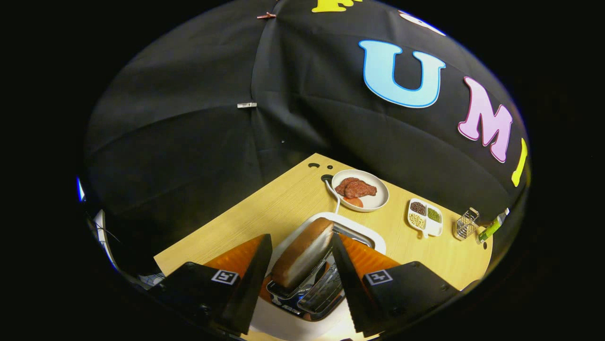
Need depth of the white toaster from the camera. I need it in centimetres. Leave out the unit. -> 18.1
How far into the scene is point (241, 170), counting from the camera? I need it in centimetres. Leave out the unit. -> 74.0
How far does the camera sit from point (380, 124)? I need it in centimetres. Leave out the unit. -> 52.3
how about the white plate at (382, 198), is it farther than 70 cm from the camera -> No.
